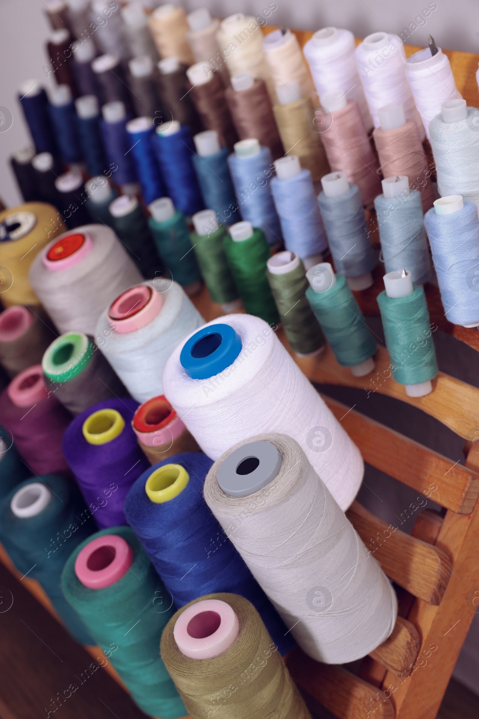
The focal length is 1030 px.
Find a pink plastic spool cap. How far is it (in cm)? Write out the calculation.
Position in the image: (206, 629)
Endpoints: (177, 646), (234, 613)
Size in pixels = √((234 − 177)² + (646 − 613)²) = 66 px
Physical size ≈ 3.0 cm
Distance from the camera = focal length × physical size / size in pixels = 1030 × 3.0 / 66 = 46.8 cm
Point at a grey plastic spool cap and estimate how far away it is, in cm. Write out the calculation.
Position in the image: (249, 469)
Endpoints: (221, 487), (277, 450)
Size in pixels = √((277 − 221)² + (487 − 450)²) = 67 px
Physical size ≈ 3.0 cm
Distance from the camera = focal length × physical size / size in pixels = 1030 × 3.0 / 67 = 46.1 cm
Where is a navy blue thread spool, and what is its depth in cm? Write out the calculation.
Position in the image: (178, 166)
Endpoints: (166, 122), (190, 214)
Size in pixels = √((190 − 166)² + (214 − 122)²) = 95 px
Physical size ≈ 6.1 cm
Distance from the camera = focal length × physical size / size in pixels = 1030 × 6.1 / 95 = 66.1 cm
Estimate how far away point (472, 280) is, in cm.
50.0
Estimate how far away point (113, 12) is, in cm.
74.4
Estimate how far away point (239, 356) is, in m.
0.49
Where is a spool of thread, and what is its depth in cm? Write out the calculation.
Position in the image: (303, 551)
Endpoints: (234, 446), (370, 651)
Size in pixels = √((370 − 234)² + (651 − 446)²) = 246 px
Physical size ≈ 11.1 cm
Distance from the camera = focal length × physical size / size in pixels = 1030 × 11.1 / 246 = 46.5 cm
